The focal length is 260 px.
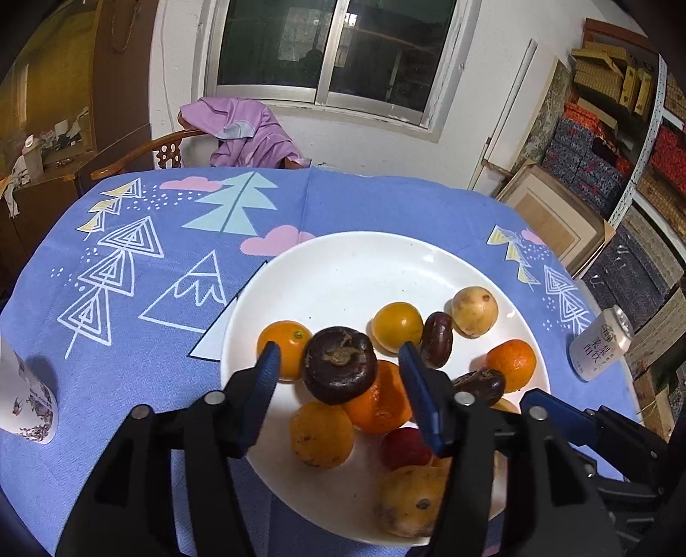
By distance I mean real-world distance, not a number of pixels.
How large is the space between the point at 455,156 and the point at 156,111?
4.872 feet

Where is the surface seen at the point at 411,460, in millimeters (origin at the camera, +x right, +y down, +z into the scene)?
(38, 94, 113)

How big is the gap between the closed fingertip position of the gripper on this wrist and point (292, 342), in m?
0.029

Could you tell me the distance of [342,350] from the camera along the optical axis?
4.49 inches

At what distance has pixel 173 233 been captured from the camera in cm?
24.4

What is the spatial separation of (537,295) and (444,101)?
115.9cm

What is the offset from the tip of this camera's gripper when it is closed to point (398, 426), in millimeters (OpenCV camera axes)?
(34, 47, 1)

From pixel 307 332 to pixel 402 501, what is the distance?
10.8 cm

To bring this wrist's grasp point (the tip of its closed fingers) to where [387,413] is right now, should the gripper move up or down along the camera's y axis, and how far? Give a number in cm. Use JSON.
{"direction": "down", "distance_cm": 3.5}

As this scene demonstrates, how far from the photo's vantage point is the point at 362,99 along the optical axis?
1.026 m

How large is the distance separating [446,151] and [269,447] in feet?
4.578

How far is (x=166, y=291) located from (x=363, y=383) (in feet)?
0.616

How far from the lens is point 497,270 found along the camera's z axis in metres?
0.320

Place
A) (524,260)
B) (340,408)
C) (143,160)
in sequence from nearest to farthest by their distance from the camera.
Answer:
1. (340,408)
2. (524,260)
3. (143,160)

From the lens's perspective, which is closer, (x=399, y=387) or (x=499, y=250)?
(x=399, y=387)

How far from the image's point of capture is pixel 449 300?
244mm

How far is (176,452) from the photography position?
0.116 m

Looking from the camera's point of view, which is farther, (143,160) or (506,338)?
(143,160)

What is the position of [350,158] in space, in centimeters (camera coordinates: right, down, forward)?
(5.6, -58.3, 114.5)

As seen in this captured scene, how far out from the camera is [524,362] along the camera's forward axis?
154mm

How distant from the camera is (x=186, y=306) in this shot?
0.191 metres

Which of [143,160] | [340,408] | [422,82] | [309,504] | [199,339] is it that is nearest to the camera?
[309,504]

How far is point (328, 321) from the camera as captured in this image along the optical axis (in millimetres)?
205

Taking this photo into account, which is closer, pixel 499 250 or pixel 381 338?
pixel 381 338

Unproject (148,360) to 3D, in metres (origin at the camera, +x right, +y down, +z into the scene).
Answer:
(-0.142, 0.058, 0.152)

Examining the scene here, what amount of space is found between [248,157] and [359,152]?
569 mm

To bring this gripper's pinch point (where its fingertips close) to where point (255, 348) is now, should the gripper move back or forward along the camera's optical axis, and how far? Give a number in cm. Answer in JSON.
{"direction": "forward", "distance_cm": 2.8}
